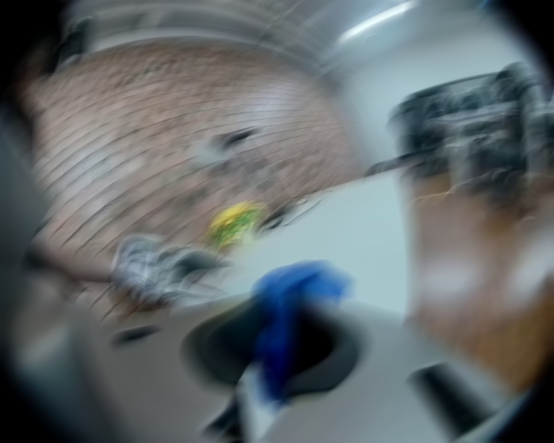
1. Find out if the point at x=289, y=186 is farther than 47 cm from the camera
yes
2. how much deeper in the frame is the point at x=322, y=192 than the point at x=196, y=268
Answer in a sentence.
Measured from the camera, the point at x=322, y=192 sits behind the point at x=196, y=268 by 40.7 cm.
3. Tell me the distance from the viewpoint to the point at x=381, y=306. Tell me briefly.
The depth of the point at x=381, y=306 is 12.1 cm.
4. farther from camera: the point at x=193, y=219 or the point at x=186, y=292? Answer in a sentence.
Ranking the point at x=193, y=219 and the point at x=186, y=292 by depth, the farther comes out as the point at x=193, y=219.
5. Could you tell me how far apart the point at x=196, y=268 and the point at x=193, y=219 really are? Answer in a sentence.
Measured in 3D, the distance from the point at x=196, y=268 to the point at x=193, y=219 is 31.5 cm.
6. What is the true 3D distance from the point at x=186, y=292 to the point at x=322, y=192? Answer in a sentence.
The distance separating the point at x=186, y=292 and the point at x=322, y=192 is roughly 66.9 cm.
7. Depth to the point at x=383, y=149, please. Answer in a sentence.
The point at x=383, y=149 appears at a camera distance of 233.5 cm.
